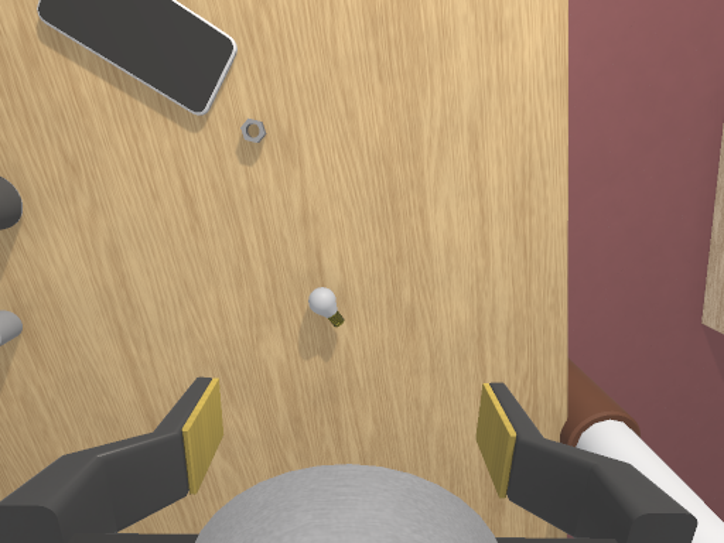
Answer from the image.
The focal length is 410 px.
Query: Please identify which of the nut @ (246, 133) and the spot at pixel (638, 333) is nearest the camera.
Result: I'd say the nut @ (246, 133).
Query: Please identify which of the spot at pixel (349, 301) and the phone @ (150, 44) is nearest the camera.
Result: I'd say the phone @ (150, 44).
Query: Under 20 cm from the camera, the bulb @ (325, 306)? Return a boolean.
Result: false
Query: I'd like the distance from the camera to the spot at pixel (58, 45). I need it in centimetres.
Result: 35.8 cm or so.
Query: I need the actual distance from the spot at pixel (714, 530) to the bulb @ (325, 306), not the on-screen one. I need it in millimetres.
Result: 372 mm or so.
